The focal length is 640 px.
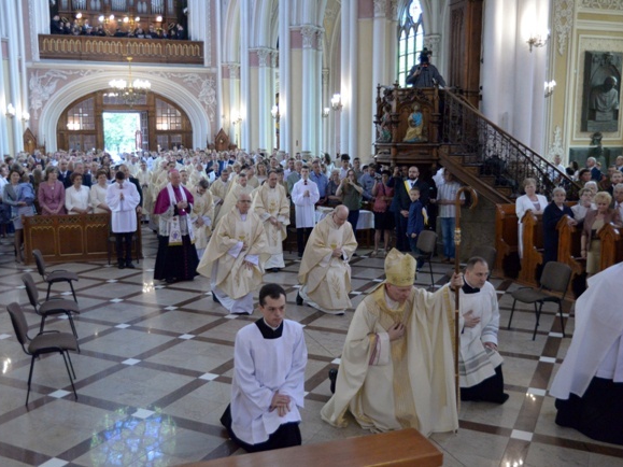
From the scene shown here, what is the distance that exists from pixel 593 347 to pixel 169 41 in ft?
111

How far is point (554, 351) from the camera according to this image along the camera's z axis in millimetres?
7103

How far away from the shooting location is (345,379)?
16.9ft

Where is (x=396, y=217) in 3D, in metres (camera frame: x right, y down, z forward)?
(1.61, -0.29, 12.16)

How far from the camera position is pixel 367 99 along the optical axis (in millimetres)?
17498

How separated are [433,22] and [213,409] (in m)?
21.9

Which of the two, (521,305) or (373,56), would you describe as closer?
(521,305)

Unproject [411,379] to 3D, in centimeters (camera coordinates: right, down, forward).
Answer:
(78, 113, 500)

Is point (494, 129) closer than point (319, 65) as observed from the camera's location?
Yes

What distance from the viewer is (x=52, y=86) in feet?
109

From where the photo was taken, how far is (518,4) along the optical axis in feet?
44.2

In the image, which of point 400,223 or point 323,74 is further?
point 323,74

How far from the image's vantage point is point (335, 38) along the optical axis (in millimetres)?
31854

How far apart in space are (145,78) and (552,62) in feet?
72.5

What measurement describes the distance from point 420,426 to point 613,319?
167 cm

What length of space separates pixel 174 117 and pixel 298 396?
34.2 meters

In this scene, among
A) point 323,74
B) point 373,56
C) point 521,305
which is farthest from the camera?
point 323,74

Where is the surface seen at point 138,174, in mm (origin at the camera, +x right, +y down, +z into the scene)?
(-5097, -1725, 18788)

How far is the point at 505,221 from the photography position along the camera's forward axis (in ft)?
34.7

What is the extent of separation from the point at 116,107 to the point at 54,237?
25658 mm

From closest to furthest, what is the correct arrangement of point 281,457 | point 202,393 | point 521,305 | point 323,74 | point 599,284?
point 281,457
point 599,284
point 202,393
point 521,305
point 323,74

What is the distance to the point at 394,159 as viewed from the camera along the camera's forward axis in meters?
12.6

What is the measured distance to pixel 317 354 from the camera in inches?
278
